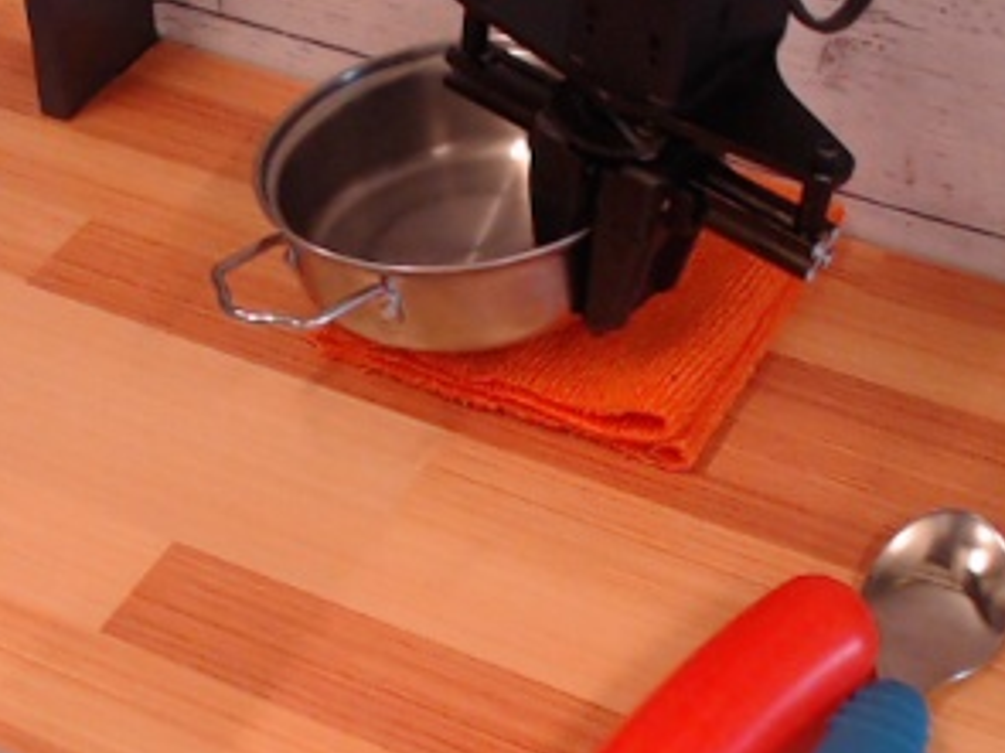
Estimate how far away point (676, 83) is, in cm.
42.7
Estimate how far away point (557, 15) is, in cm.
45.3
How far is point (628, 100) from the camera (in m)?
0.436
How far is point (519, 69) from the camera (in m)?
0.469
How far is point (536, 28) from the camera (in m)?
0.449
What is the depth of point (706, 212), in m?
0.449
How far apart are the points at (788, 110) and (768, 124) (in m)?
0.007
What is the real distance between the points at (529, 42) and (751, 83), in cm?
4.8
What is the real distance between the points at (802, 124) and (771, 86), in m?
0.013
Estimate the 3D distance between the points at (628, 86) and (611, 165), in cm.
2.8
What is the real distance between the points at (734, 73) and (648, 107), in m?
0.025
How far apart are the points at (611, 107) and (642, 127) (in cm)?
2.4
